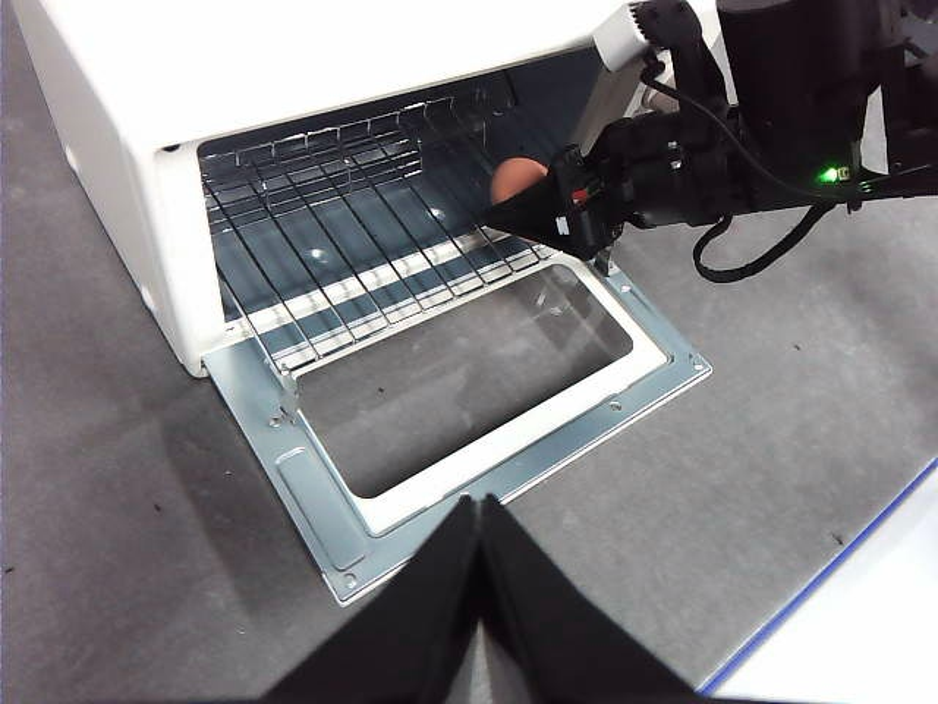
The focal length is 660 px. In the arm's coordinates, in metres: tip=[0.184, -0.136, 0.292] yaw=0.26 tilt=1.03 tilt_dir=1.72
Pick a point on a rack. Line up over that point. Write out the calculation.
Rack: at (352, 220)
Spot straight below the gripper: below the image
Error right in the image ≈ -0.055 m
Error up in the image ≈ 0.327 m
Image right, in the arm's axes = (cos(yaw), sin(yaw)) = (cos(0.26), sin(0.26)) = (0.966, 0.257)
Image up, in the arm's axes = (-sin(yaw), cos(yaw)) = (-0.257, 0.966)
Move = error right × image right + error up × image up = -0.055 × (0.966, 0.257) + 0.327 × (-0.257, 0.966) = (-0.137, 0.302) m
Target = tip + move = (0.184, -0.136) + (-0.137, 0.302) = (0.047, 0.166) m
Distance to move = √((-0.137)² + 0.302²) = 0.332 m
Lined up before the move (within 0.02 m)? 0.332 ≥ 0.02, so no
